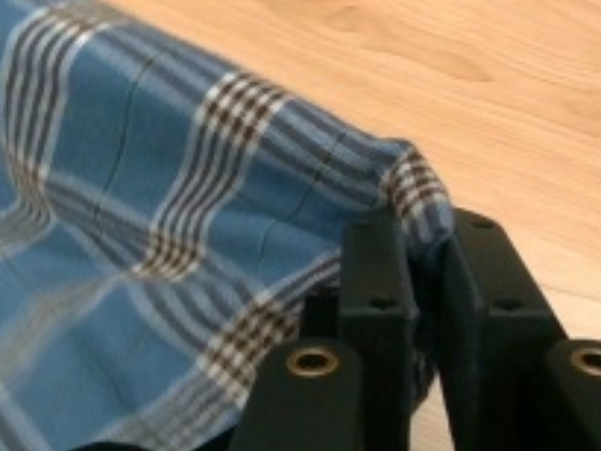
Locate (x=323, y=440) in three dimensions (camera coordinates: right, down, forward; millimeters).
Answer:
(2, 20, 60)

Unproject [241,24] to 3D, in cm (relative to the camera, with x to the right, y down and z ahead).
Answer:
(-2.1, -7.3, 23.6)

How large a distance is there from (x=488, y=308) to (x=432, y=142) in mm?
147

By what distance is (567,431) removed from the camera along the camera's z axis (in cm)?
6.3

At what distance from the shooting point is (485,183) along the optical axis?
0.688 feet

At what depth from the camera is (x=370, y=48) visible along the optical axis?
0.23 meters

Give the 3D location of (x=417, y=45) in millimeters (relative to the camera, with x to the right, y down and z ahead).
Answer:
(44, -67, 236)

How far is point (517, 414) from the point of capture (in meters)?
0.08

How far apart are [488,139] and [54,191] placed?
0.14 m

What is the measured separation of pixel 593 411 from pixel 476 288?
0.02 meters

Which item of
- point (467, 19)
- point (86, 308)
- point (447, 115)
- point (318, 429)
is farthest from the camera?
point (467, 19)

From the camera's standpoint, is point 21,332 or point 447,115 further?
point 447,115

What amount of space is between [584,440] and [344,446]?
23 mm

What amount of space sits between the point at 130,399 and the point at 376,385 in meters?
0.11

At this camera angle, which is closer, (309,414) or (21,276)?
(309,414)

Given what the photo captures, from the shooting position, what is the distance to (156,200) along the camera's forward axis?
17.8 cm

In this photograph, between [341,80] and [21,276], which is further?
[341,80]

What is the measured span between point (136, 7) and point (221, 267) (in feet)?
0.38

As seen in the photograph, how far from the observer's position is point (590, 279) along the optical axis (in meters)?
0.20

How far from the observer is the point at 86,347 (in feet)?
0.57

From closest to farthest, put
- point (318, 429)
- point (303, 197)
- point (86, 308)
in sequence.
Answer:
point (318, 429) < point (303, 197) < point (86, 308)

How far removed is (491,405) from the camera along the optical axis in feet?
0.25

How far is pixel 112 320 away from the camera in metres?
0.18
